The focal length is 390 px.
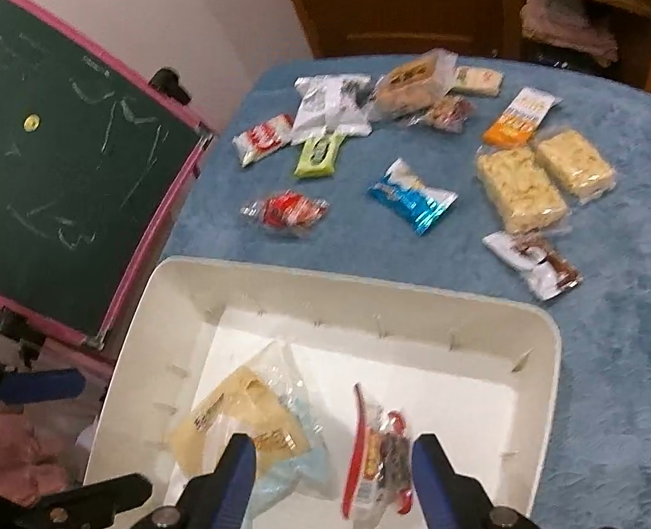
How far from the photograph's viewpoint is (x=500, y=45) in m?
1.264

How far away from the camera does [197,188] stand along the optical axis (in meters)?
0.485

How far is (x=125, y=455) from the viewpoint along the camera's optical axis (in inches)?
10.77

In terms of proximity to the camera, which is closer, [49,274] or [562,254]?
[562,254]

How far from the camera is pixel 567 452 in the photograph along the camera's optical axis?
22.1cm

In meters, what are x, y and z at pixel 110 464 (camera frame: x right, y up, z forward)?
(-0.188, -0.161, 0.258)

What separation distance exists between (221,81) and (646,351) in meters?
1.349

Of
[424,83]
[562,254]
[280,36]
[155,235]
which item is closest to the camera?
[562,254]

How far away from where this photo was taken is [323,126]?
17.32 inches

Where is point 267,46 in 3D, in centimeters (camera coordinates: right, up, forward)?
(-22.9, 89.3, 135.4)

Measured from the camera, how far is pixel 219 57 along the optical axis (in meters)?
1.152

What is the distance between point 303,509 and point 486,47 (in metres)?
1.671

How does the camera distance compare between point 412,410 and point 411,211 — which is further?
point 411,211

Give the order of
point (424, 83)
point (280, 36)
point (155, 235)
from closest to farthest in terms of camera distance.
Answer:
1. point (424, 83)
2. point (155, 235)
3. point (280, 36)

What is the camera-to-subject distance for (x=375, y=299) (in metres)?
0.263

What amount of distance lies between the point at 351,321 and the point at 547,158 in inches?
10.19

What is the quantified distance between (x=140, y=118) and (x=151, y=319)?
0.547 meters

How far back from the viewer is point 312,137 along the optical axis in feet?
1.455

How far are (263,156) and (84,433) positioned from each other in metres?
0.779

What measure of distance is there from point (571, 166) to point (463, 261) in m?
0.155

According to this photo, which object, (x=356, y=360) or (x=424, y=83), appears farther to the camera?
(x=424, y=83)

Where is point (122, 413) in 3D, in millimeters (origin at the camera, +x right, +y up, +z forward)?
(-175, -119, 275)

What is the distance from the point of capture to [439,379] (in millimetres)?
281
